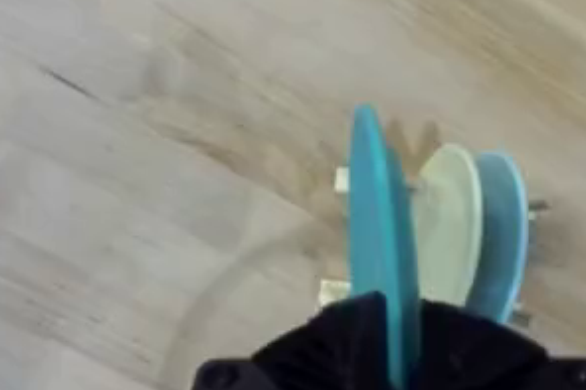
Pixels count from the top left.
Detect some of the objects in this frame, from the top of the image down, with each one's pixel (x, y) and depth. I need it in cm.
pale yellow plate: [448, 196]; 37.7 cm
light blue plate: [501, 266]; 35.0 cm

